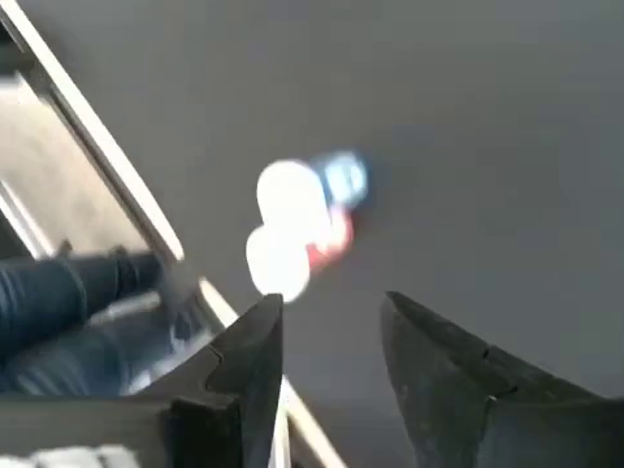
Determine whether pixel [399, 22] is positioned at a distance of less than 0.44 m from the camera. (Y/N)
Y

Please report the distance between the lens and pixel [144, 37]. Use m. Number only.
0.250

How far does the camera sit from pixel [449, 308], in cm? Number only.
21.1

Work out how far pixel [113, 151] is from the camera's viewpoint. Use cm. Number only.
29.1

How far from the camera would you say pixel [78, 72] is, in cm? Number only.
28.5

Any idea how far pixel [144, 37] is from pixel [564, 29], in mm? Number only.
220

